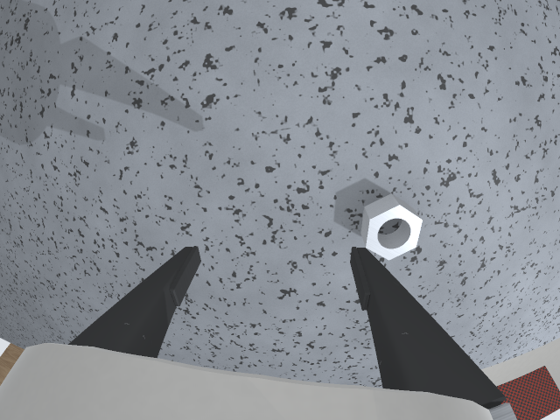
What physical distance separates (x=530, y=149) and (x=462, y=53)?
8.5 cm

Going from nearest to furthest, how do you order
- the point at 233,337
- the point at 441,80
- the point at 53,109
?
the point at 441,80
the point at 53,109
the point at 233,337

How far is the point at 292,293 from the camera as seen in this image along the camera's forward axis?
0.644 ft

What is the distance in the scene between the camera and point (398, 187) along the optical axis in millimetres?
156

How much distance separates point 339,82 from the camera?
0.134 meters

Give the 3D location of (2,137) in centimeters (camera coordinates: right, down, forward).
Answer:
(-25.9, -6.5, 16.1)

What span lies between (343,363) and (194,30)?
0.937 ft

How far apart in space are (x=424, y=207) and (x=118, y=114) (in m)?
0.203

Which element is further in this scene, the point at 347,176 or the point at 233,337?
the point at 233,337

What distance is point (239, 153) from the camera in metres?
0.156

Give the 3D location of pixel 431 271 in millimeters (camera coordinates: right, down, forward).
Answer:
(110, 46, 180)

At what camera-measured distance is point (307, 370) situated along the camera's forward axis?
0.240m

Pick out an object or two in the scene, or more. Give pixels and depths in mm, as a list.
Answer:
- nut (394, 239): 162 mm

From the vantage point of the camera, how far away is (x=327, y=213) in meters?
0.167

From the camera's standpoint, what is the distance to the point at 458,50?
116 millimetres

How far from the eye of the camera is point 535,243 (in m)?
0.162

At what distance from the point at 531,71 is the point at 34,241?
438mm

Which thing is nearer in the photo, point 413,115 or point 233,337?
point 413,115
